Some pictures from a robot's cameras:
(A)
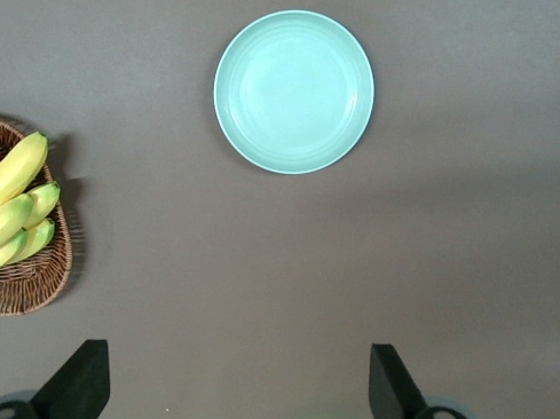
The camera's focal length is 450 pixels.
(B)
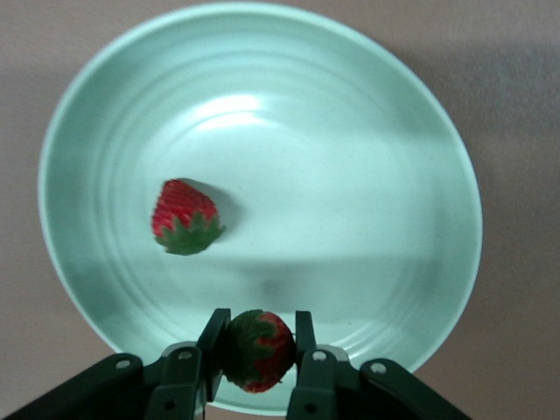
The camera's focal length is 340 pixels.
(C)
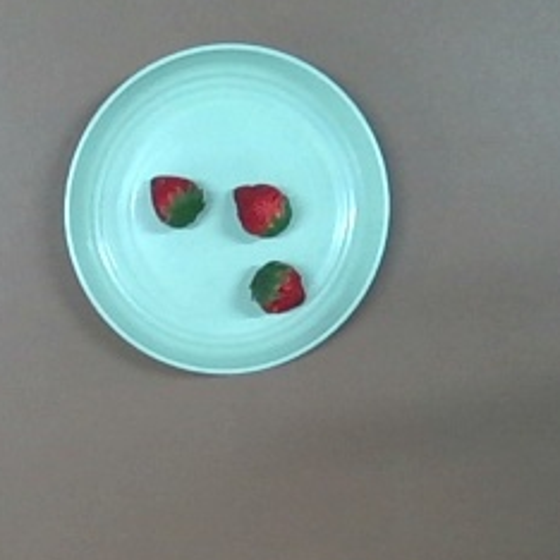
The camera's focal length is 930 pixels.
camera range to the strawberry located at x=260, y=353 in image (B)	0.13 m.
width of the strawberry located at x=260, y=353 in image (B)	0.03 m.
